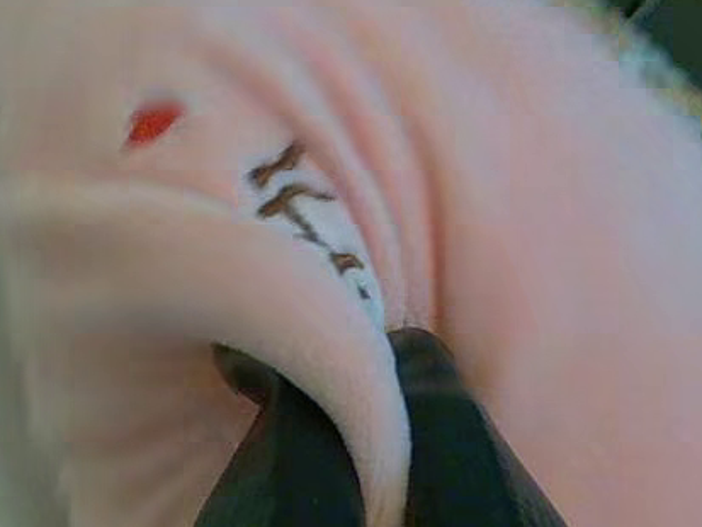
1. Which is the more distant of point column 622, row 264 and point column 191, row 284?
point column 622, row 264
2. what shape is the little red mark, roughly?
Roughly a slanted diamond
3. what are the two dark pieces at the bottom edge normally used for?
Gripping and holding things
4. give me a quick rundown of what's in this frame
Close-up of soft pink fabric filling most of the view, with a fold of it between two dark gripper fingers at the bottom. The fabric has a red mark and some brown markings on a whitish area. The image is blurry, and a bit of dark and patterned background shows at the top right.
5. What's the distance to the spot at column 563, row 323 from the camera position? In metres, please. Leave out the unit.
0.112
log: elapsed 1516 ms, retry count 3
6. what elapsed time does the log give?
1516 ms
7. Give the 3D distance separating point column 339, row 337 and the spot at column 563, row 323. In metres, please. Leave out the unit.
0.053
